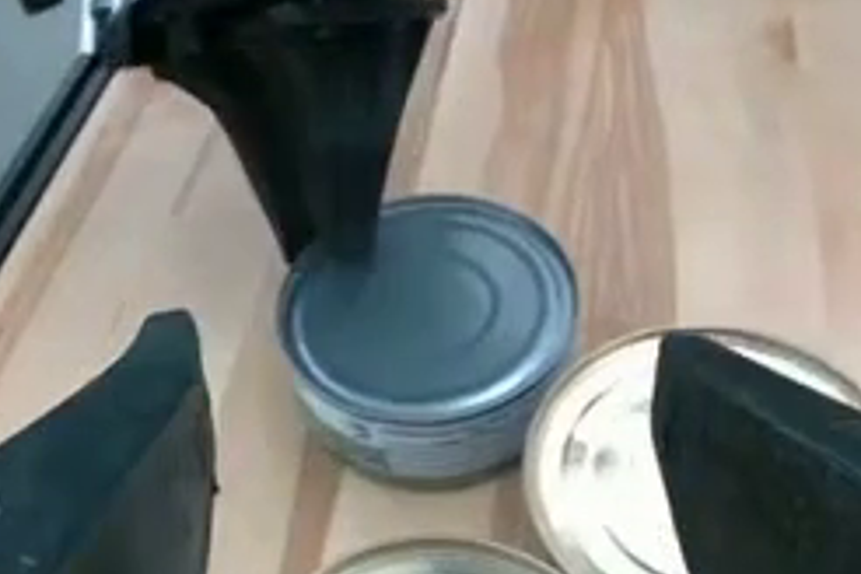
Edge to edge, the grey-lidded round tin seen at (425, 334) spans 8.0 centimetres.
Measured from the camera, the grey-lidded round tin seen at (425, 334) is 31.1 centimetres away.
